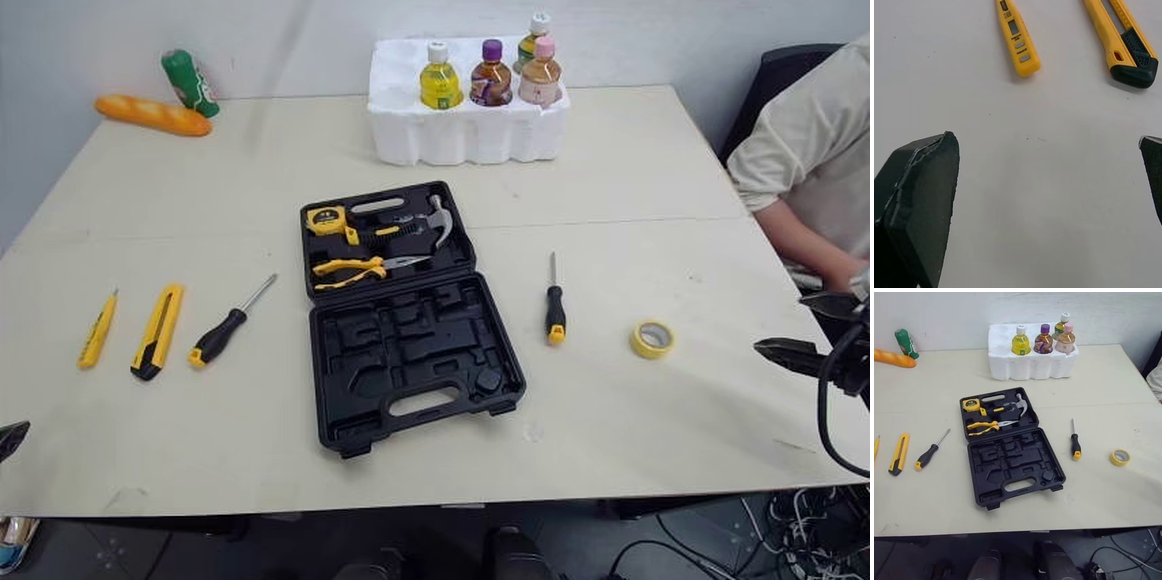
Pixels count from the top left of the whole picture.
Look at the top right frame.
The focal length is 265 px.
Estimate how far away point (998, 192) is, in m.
0.144
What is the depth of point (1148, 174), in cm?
9.4
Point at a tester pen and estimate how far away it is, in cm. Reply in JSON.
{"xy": [1015, 37], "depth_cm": 20.1}
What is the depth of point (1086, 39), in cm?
20.6
